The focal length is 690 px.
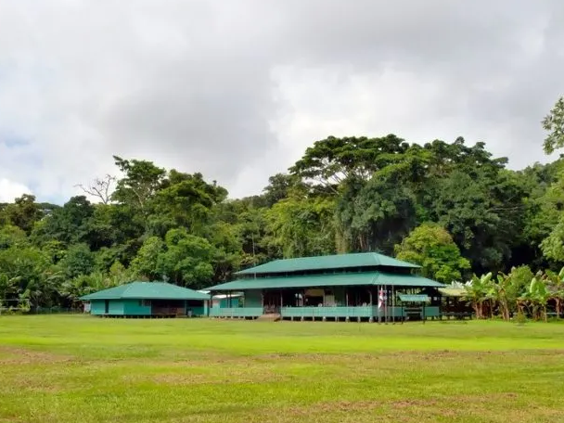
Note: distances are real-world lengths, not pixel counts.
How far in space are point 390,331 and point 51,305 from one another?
5403 cm

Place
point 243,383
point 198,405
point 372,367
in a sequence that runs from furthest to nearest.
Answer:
point 372,367, point 243,383, point 198,405

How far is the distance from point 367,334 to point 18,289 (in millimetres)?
49971

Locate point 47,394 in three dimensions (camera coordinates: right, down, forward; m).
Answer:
(-3.66, 2.86, 10.76)

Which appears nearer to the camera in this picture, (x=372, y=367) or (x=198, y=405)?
(x=198, y=405)

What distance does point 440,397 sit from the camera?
10.6m

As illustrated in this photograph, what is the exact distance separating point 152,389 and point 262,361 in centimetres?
545

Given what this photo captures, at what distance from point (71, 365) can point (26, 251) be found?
64139 mm

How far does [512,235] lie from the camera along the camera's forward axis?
228ft

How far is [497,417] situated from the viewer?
346 inches

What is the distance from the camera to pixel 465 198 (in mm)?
65367

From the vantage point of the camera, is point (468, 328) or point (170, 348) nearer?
point (170, 348)

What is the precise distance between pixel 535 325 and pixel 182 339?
2254 centimetres

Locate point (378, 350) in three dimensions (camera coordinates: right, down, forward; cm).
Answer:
(287, 410, 2053)

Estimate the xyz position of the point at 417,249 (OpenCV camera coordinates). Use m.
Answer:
(12.23, 3.46, 62.25)

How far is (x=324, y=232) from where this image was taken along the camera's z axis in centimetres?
7380

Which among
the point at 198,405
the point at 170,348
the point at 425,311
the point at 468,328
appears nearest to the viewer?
the point at 198,405

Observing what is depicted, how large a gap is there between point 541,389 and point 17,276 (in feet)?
216

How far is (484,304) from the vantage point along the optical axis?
5350cm

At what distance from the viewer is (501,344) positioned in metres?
23.0

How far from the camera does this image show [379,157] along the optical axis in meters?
66.6

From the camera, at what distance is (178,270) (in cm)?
7658

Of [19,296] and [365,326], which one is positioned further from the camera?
[19,296]
